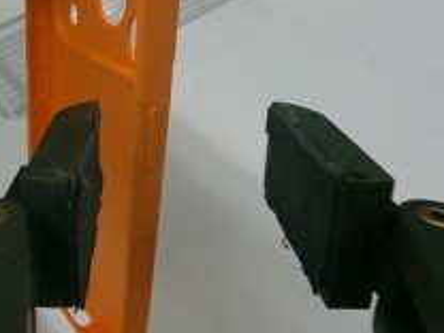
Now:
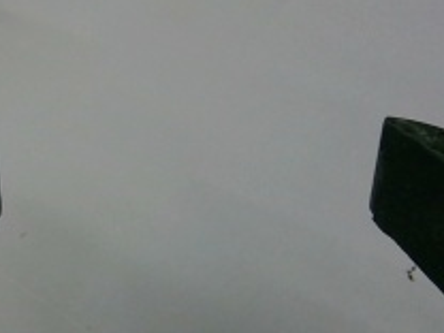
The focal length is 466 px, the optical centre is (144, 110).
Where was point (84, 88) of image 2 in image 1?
out of view
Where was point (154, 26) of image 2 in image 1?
out of view
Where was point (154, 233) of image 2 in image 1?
out of view
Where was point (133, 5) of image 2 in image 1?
out of view
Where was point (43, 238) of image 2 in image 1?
out of view
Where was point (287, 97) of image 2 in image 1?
out of view
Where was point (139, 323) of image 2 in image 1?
out of view
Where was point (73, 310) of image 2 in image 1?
out of view
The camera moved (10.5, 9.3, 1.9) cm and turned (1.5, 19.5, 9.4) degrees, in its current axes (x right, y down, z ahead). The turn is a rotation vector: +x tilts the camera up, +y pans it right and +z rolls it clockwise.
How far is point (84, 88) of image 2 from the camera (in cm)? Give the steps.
Match in image 1: out of view, so can't triangulate
Depth ~ 22.9 cm
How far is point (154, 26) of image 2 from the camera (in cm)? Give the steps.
Match in image 1: out of view, so can't triangulate
Depth ~ 26.8 cm
